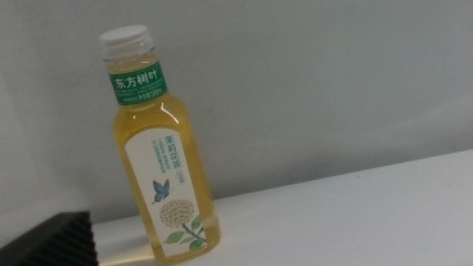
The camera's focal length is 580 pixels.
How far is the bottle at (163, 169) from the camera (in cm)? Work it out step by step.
Actual size ≈ 21.2 cm
Edges: (120, 28), (191, 257)
Size in pixels = √((191 − 120)² + (257 − 28)²) = 240 px
Distance from the camera = focal length × actual size ÷ size in pixels = 580 × 21.2 ÷ 240 = 51.2 cm
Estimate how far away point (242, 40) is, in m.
0.59
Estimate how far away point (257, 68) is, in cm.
60.1
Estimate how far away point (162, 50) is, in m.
0.59
